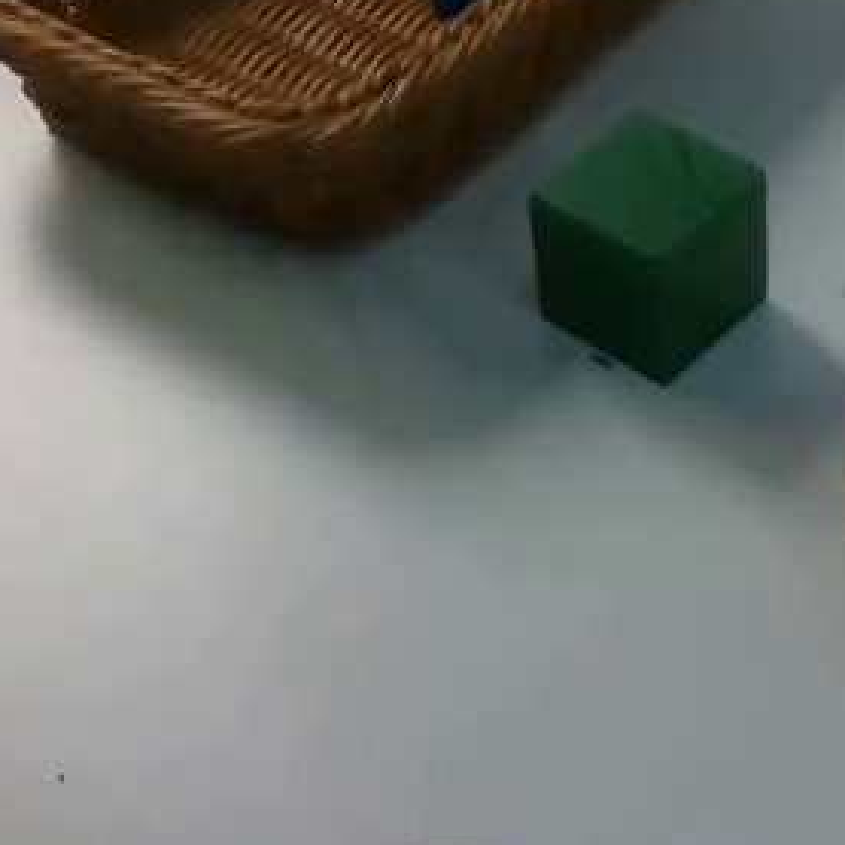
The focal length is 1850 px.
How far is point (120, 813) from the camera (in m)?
0.457
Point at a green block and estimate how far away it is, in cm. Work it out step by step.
Pixel: (651, 259)
Endpoints: (561, 323), (747, 162)
Apparent size = sqrt((747 - 561)^2 + (323 - 162)^2) = 246 px
True size: about 7.3 cm
Depth = focal length * true size / apparent size = 1850 * 7.3 / 246 = 54.9 cm
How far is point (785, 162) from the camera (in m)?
0.605
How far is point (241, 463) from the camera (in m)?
0.531
